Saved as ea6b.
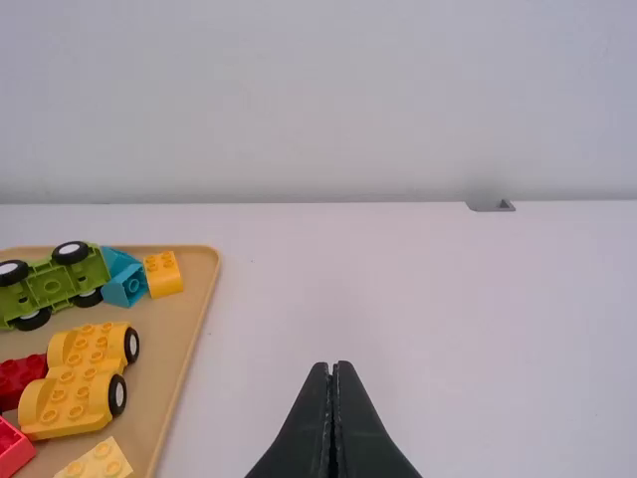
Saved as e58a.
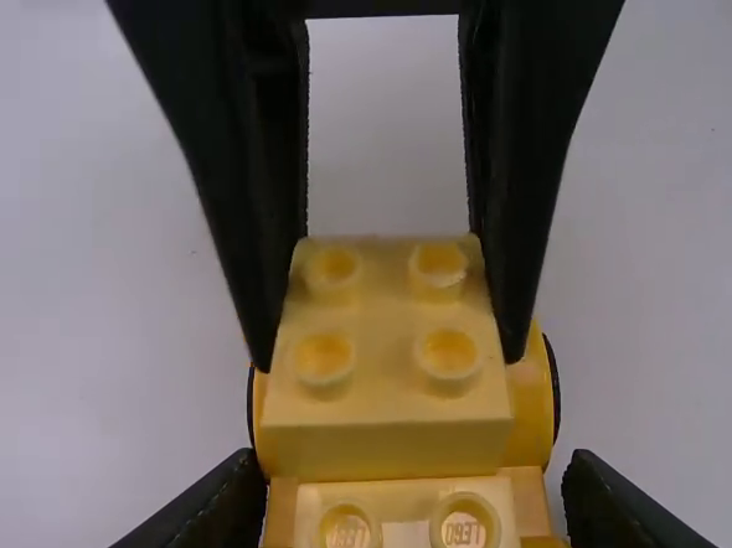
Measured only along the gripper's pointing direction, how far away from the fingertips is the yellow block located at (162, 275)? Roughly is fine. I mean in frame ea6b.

about 263 mm

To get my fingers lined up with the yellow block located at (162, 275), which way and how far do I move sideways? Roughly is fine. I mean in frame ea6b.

left by 164 mm

